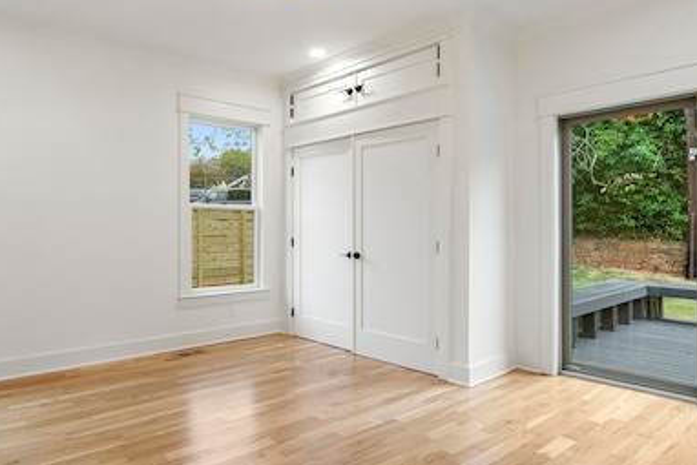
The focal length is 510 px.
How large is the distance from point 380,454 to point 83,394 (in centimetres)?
211

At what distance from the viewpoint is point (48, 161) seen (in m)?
3.77

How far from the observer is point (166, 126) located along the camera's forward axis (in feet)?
14.8

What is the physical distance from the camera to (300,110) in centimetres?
523

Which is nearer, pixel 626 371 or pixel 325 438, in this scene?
pixel 325 438

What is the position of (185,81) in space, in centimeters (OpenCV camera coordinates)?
(-158, -145, 464)

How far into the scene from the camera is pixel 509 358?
436cm

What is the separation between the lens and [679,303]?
153 inches

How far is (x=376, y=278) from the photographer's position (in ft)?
15.0

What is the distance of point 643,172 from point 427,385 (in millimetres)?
2231

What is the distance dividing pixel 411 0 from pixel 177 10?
5.62 ft

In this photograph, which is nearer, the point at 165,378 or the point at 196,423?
the point at 196,423

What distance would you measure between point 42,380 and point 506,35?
454 cm

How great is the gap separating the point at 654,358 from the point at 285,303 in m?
3.26

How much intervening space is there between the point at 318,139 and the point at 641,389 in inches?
130

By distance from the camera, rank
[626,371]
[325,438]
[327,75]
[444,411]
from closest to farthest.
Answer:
[325,438] → [444,411] → [626,371] → [327,75]

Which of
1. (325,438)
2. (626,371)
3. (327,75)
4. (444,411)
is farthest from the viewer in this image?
(327,75)

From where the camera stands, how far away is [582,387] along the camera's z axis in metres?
3.94

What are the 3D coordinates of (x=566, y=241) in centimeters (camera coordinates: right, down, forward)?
(169, 7, 428)

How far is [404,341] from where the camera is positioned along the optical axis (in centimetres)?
434

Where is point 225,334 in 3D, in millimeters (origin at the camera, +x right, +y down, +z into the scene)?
(-1259, 1025, 4967)

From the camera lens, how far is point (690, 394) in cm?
375
